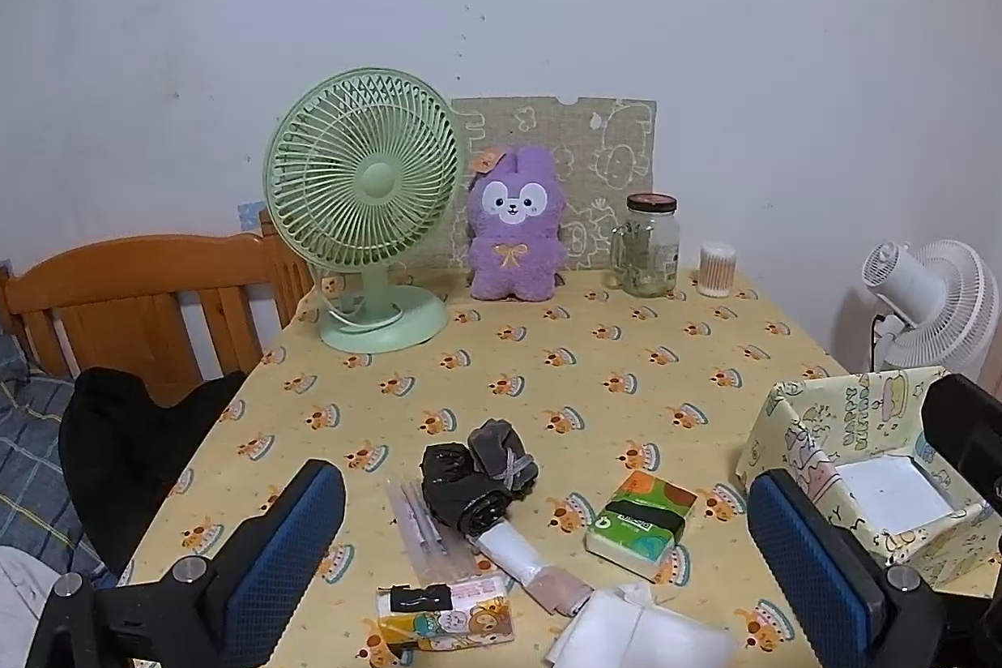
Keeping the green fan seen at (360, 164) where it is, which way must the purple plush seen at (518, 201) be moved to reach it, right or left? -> Left
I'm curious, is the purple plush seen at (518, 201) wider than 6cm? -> Yes
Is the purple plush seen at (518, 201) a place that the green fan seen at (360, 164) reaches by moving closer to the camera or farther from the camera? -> Farther
